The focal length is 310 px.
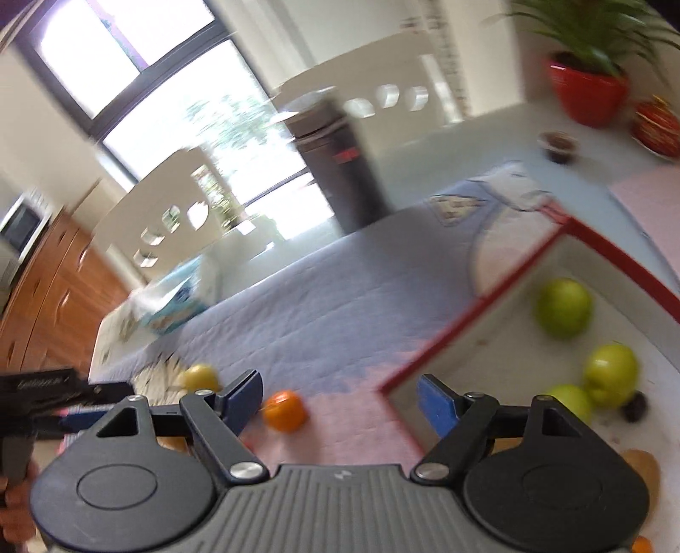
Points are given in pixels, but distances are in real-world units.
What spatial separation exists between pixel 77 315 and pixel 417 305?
1.693 metres

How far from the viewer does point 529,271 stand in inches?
8.65

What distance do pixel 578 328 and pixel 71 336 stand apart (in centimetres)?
178.5

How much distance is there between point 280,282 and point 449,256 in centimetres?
19.9

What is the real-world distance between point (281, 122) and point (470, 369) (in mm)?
303

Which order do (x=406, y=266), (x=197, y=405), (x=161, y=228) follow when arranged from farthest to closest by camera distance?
(x=161, y=228), (x=406, y=266), (x=197, y=405)

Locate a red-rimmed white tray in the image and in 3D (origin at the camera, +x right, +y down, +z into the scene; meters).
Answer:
(471,317), at (0.093, 0.012, 0.212)

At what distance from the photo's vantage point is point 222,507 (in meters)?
0.044

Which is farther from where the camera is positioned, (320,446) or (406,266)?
(406,266)

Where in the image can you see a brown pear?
[642, 468]

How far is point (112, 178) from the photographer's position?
57.37 inches

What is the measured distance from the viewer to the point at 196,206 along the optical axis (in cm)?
60.4

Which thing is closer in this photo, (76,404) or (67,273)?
(76,404)

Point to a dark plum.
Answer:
(634, 407)

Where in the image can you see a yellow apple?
(201, 377)

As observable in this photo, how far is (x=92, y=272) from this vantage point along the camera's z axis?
1.406 meters

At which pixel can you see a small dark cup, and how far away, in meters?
(559, 145), 0.330 meters

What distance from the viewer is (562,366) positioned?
0.692ft

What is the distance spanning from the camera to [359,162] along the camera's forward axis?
323 mm

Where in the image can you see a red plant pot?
(589, 92)

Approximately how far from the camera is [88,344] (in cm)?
123.4

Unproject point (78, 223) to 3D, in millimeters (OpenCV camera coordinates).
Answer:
(-1573, -468, 1380)

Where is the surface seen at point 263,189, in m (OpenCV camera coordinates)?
(-0.513, -0.746, 1.985)
